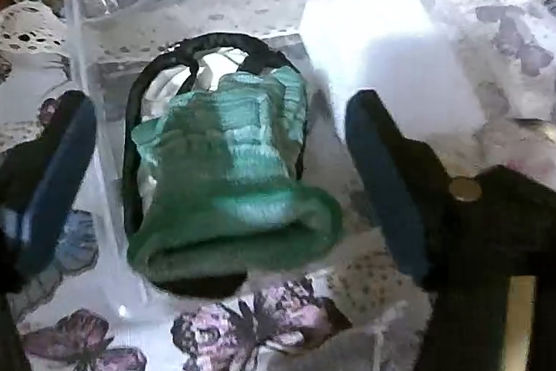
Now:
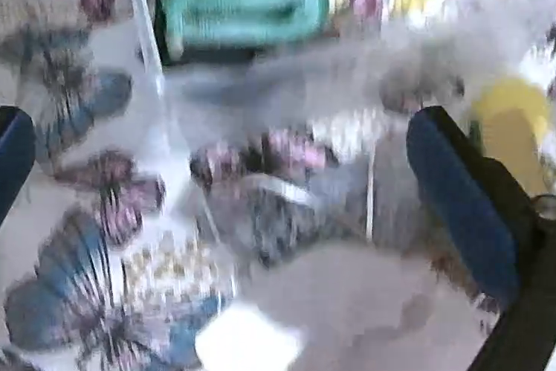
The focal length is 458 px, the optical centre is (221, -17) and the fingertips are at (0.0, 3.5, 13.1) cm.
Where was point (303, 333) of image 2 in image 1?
out of view
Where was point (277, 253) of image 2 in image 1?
out of view
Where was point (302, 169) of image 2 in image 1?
[301, 334]
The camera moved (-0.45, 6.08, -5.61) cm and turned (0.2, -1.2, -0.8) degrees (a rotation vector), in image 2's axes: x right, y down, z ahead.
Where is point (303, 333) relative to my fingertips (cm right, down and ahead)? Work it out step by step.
Same point in image 1: out of view, so can't triangulate
Depth by eye ≈ 13.4 cm
Right of the camera ≈ 3.1 cm
Down from the camera ≈ 13.2 cm
From the fingertips = (right, down, depth) − fingertips = (3.1, 13.2, 13.4) − (0.0, 3.5, 13.1) = (3.1, 9.7, 0.3) cm
Would the fingertips close on that exact spot? no
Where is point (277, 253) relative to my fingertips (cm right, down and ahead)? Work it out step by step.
Same point in image 1: out of view, so can't triangulate
Depth by eye ≈ 16.7 cm
Right of the camera ≈ 2.3 cm
Down from the camera ≈ 11.3 cm
From the fingertips = (right, down, depth) − fingertips = (2.3, 11.3, 16.7) − (0.0, 3.5, 13.1) = (2.3, 7.8, 3.6) cm
Would the fingertips close on that exact spot? no
